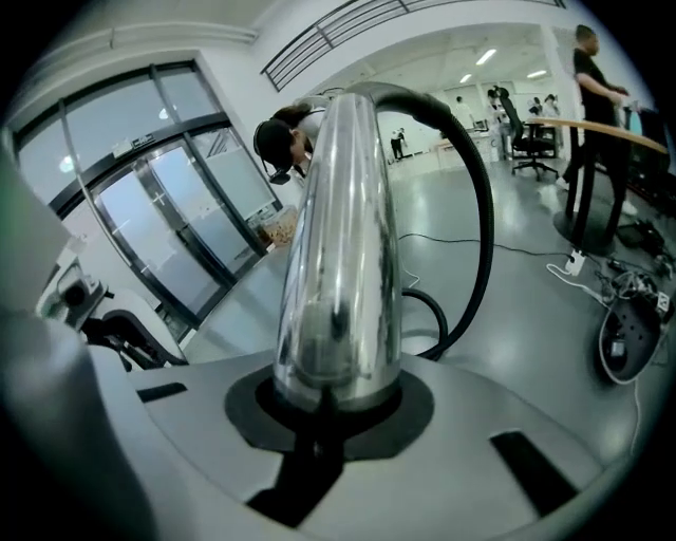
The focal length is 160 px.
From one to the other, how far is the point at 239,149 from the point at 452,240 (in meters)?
3.689

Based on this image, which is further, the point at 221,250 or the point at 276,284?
the point at 221,250

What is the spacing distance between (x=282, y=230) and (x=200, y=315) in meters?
1.887

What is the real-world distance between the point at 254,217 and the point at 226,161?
1183 millimetres

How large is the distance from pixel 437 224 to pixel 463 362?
1198mm

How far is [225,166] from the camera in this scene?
227.7 cm

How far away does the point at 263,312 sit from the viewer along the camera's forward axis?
1492 millimetres

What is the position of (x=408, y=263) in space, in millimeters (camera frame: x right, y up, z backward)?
(557, 12, -1128)

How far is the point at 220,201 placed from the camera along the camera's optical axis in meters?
2.240

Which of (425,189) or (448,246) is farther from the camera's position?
(425,189)

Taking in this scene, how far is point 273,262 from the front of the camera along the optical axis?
2397mm

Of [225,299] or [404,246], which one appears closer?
[404,246]

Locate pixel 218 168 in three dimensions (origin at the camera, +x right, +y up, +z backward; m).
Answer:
(-1.994, 1.675, -2.174)

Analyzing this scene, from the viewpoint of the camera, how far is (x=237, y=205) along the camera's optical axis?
8.187 feet

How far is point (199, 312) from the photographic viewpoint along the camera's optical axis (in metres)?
1.926

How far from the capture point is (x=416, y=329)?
0.744 m

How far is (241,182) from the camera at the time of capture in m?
2.539

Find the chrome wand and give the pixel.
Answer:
(338, 265)
